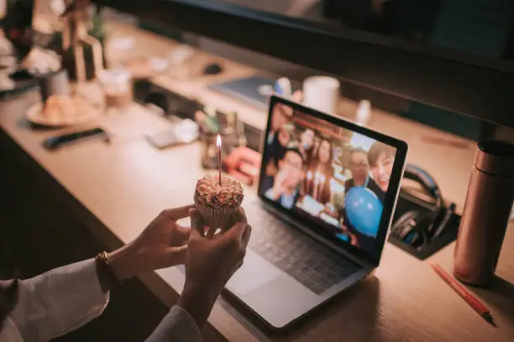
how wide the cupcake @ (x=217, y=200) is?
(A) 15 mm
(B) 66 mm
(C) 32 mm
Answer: B
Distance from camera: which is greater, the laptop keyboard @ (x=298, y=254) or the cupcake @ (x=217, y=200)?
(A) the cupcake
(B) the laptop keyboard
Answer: B
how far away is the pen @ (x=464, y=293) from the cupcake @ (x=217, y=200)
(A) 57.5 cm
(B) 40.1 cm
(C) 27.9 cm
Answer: B
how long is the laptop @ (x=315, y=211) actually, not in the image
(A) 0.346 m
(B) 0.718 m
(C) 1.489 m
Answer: A
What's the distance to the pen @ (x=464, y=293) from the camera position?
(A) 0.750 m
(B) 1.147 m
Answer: B
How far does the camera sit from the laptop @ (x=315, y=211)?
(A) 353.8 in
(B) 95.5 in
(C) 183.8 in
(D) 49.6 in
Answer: D
